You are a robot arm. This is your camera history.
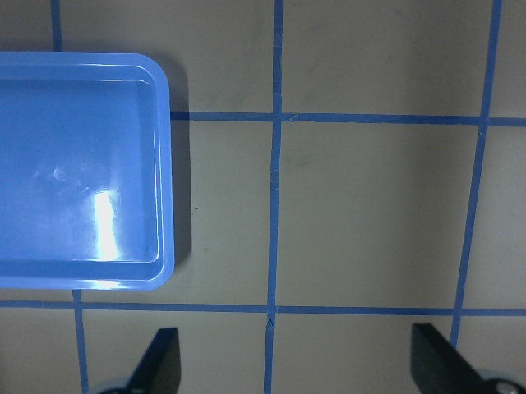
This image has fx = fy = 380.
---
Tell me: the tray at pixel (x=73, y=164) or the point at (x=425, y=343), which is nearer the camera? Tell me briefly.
The point at (x=425, y=343) is the nearer one.
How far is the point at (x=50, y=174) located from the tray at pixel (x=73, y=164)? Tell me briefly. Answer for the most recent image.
My estimate is 3.1 centimetres.
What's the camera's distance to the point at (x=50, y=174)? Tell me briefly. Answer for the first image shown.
Maybe 44.7 centimetres.
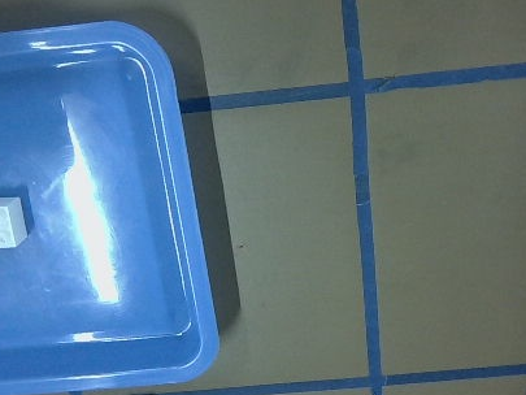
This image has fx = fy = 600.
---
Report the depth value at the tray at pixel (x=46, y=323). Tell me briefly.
Depth: 48.5 centimetres.
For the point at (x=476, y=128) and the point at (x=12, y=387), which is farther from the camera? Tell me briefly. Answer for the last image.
The point at (x=12, y=387) is deeper.
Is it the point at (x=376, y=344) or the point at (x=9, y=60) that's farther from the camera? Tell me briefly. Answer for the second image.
Farther: the point at (x=376, y=344)
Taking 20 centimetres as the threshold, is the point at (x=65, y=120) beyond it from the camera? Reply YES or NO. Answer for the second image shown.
YES
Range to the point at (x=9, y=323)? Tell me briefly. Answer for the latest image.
Close to 48.7 centimetres.
